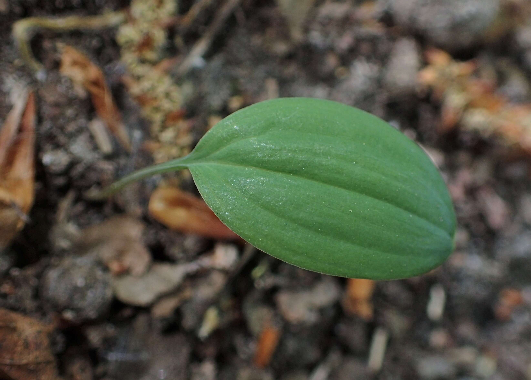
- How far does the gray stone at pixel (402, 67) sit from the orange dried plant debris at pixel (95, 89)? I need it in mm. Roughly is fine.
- 77 mm
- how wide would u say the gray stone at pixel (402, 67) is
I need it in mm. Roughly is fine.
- 8 mm
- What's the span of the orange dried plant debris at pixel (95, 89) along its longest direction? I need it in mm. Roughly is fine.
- 26 mm
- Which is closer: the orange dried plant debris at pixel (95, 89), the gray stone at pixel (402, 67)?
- the orange dried plant debris
